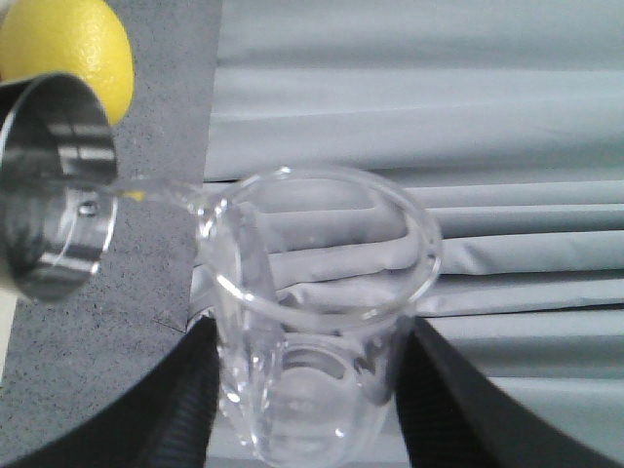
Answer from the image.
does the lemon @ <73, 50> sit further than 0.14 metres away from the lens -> yes
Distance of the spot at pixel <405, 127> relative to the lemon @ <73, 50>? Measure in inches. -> ~18.7 inches
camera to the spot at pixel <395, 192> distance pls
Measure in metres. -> 0.241 metres from the camera.
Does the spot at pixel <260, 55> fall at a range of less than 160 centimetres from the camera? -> yes
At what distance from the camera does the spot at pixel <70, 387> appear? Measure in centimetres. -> Roughly 34.8 centimetres.
